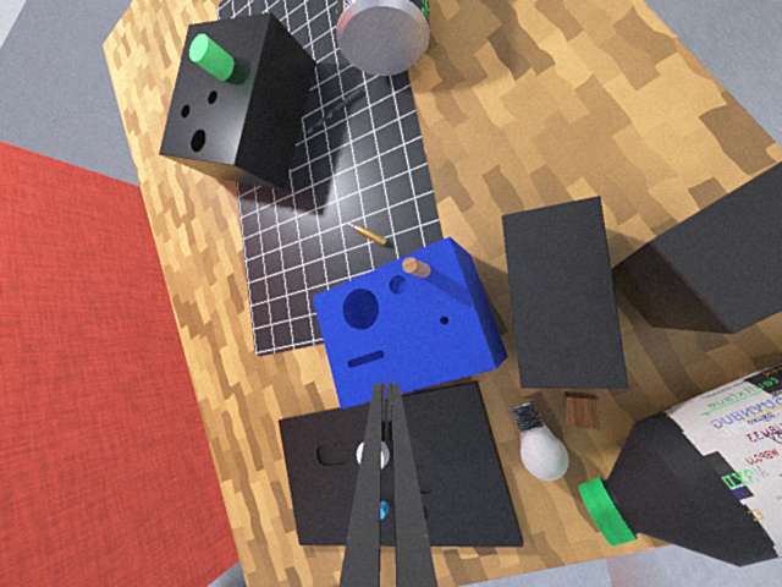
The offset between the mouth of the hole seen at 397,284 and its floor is 4 mm.
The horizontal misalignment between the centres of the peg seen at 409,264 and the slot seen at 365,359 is 71 mm.
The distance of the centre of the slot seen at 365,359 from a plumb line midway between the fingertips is 43 mm.
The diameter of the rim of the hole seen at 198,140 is 22 mm.
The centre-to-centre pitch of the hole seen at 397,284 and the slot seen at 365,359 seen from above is 54 mm.
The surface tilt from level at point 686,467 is 35 degrees.
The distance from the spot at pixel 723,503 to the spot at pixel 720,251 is 108 mm.
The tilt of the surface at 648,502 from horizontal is 39 degrees.
